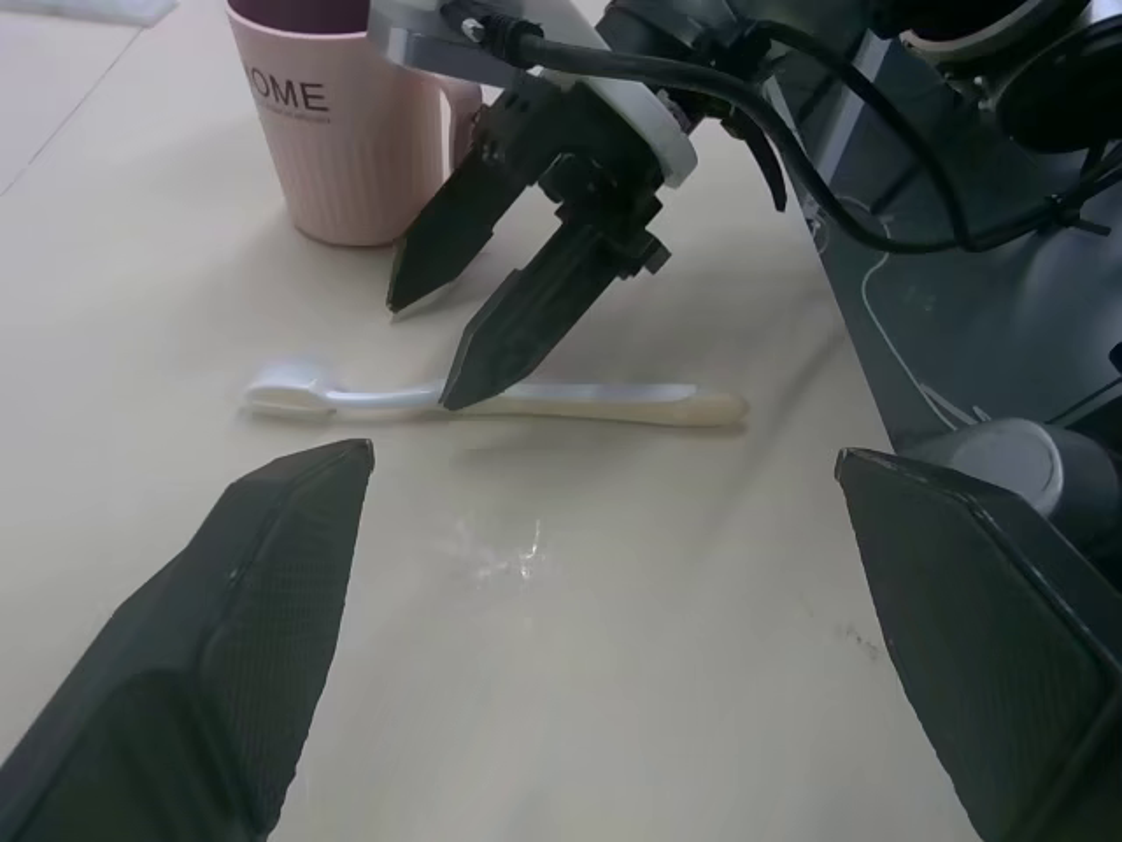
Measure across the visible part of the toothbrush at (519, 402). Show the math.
Physical size ≈ 18.6 cm
Endpoints: (245, 388), (744, 415)
Apparent size = √((744 − 245)² + (415 − 388)²) = 500 px
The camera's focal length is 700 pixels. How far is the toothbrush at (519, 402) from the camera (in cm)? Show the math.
Depth = focal length × physical size ÷ apparent size = 700 × 18.6 ÷ 500 = 26.0 cm
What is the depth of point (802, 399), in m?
0.277
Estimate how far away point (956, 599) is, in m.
0.073
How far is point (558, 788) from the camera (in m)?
0.185
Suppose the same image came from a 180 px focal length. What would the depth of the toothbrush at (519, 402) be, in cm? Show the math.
Depth = focal length × physical size ÷ apparent size = 180 × 18.6 ÷ 500 = 6.7 cm
